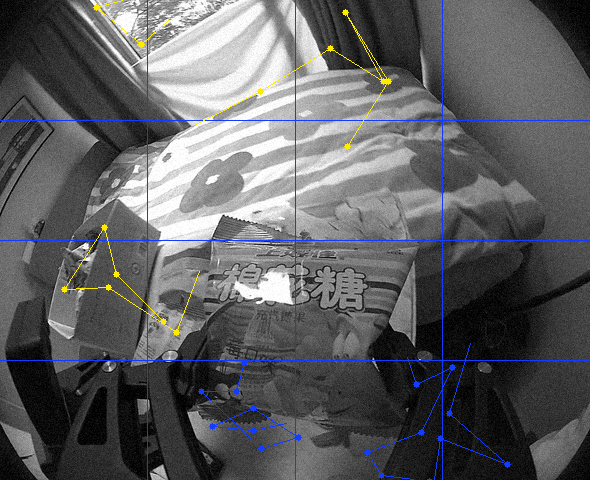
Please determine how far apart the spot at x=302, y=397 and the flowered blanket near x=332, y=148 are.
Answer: 0.59 meters
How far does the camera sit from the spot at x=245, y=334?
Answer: 0.08 meters
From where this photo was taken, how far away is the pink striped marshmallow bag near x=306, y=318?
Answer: 0.08 meters
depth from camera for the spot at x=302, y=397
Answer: 0.07 meters
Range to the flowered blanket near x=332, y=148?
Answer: 0.55 meters
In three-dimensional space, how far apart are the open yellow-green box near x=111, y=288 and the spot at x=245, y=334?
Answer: 0.29 meters
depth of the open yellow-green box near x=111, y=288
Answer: 0.24 meters
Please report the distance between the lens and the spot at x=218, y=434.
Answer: 0.18 meters
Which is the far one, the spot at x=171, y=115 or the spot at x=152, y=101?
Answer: the spot at x=171, y=115
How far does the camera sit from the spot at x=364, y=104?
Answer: 0.58 meters
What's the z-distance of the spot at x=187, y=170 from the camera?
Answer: 0.77 meters
